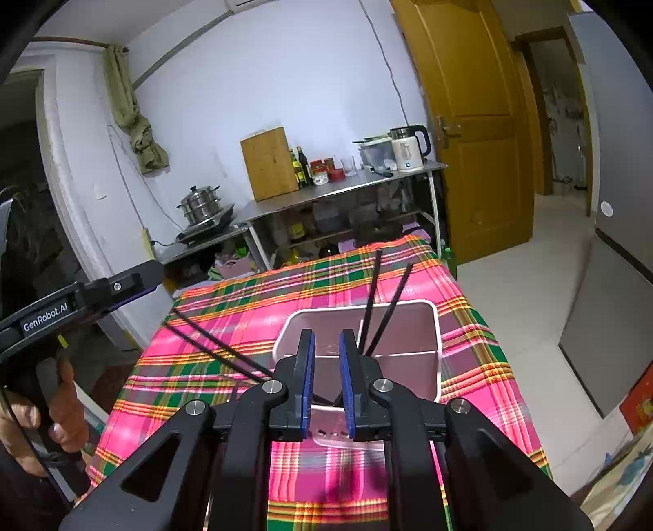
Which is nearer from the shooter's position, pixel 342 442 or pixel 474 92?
pixel 342 442

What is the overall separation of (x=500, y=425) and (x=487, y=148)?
155.4 centimetres

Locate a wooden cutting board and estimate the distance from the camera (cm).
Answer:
(269, 163), 146.9 cm

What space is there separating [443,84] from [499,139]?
0.507 m

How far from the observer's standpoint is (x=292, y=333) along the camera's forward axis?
0.256 metres

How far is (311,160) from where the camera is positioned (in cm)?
151.5

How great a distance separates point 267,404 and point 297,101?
1704mm

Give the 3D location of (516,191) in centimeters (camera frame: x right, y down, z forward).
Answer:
(132.5, -57.0, 128.5)

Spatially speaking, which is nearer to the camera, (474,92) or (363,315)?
(363,315)

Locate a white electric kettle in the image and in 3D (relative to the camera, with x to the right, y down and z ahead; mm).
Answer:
(408, 148), at (416, -620, 1088)

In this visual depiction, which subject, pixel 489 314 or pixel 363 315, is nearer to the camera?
pixel 363 315

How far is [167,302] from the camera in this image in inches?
55.86

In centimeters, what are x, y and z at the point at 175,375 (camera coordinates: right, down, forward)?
(-30.4, 20.7, 42.0)

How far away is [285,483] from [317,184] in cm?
146.2

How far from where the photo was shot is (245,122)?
54.04 inches

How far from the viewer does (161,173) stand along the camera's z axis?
146.5 centimetres

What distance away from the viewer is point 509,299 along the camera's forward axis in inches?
45.45

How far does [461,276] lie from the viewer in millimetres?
1452

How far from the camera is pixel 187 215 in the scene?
4.426ft

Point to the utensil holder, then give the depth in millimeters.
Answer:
(408, 355), 196 millimeters
